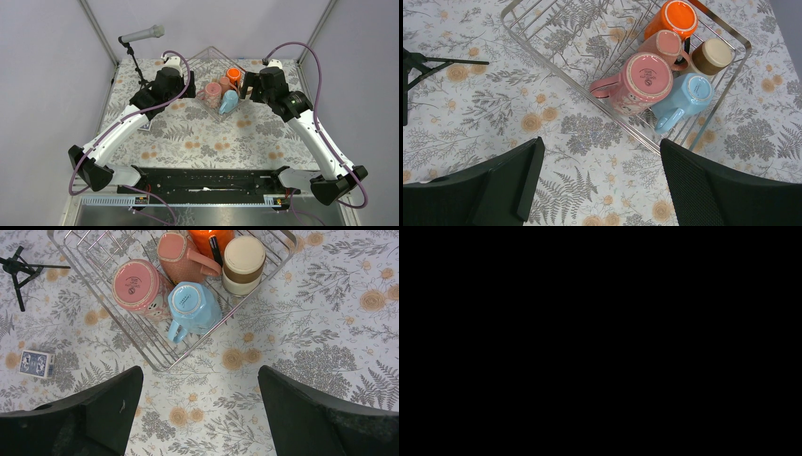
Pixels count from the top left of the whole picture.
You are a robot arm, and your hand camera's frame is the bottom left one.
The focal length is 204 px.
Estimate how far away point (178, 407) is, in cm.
44.5
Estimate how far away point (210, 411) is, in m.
0.43
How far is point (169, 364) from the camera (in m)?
0.46
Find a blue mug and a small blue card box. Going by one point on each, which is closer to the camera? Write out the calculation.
Blue mug: pixel (193, 304), depth ≈ 30.8 cm
Small blue card box: pixel (37, 364), depth ≈ 51.8 cm
Comparison: 30.8 < 51.8
Answer: blue mug
